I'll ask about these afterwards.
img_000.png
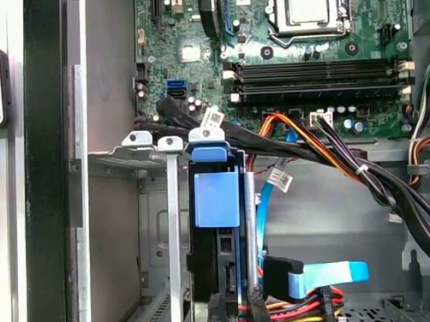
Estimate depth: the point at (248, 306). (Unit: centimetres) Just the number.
15.0
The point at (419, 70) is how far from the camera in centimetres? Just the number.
30.4
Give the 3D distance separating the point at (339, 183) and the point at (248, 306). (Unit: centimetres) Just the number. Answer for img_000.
19.5
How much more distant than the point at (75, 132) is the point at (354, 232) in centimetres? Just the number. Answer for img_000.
14.9
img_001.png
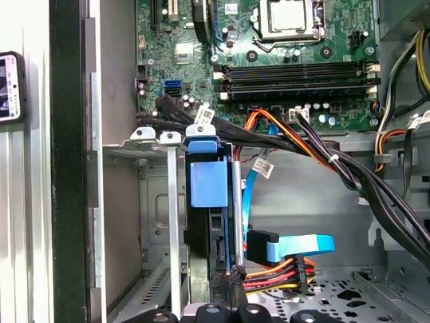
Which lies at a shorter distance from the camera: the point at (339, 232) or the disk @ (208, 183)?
disk @ (208, 183)
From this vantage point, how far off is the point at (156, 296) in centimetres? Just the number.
24.0
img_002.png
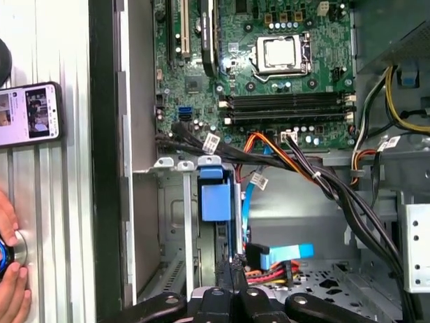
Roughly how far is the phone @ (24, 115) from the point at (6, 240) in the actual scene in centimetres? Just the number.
16.5
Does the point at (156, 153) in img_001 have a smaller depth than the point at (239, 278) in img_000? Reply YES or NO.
NO.
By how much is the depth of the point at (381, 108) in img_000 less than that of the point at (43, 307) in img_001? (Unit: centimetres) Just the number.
4.7
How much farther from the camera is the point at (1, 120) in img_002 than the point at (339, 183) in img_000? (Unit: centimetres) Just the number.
5.6
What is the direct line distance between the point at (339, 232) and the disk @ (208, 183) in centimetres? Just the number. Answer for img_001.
21.0
